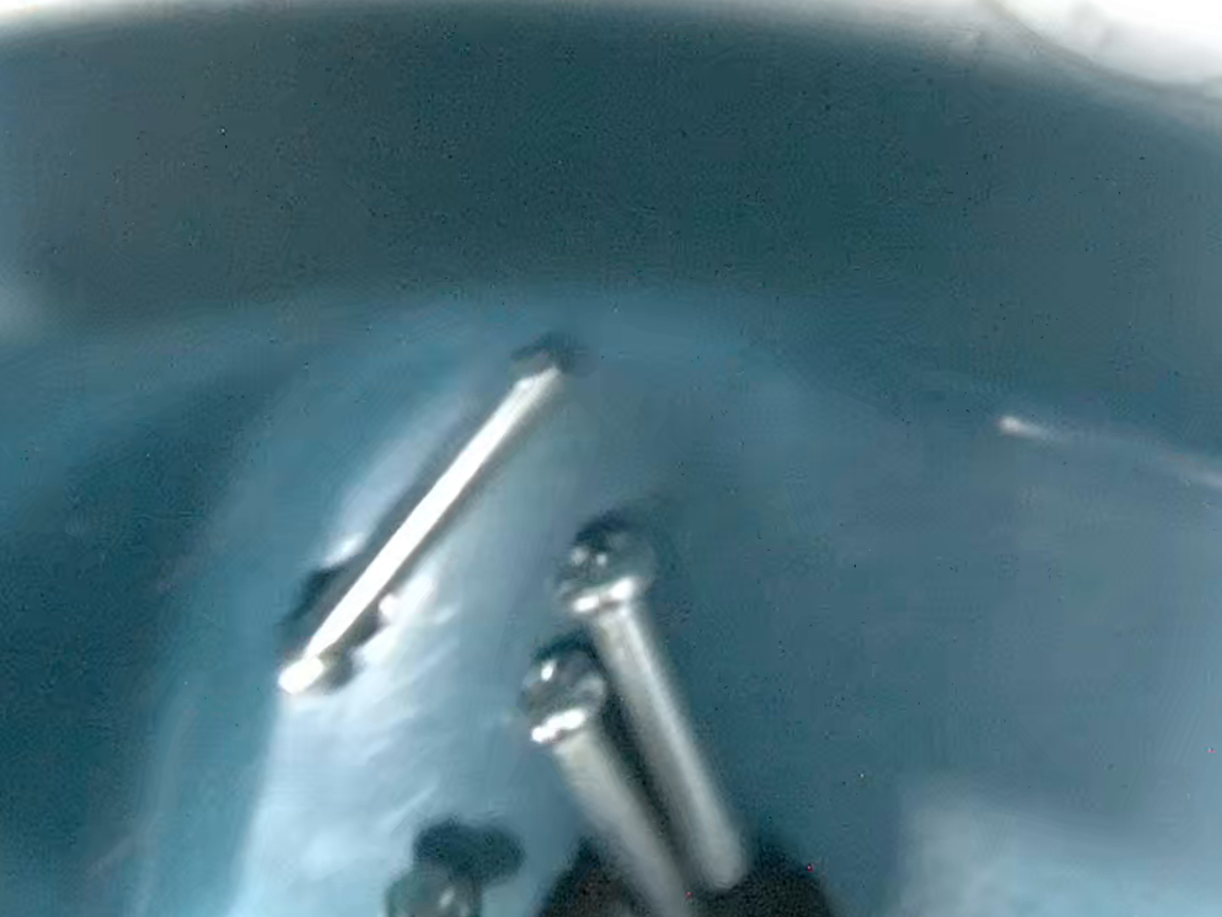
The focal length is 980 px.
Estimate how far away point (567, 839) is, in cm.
9.4
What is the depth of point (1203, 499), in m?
0.088
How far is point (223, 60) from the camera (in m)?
0.081
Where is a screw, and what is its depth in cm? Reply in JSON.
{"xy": [608, 566], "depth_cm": 8.9}
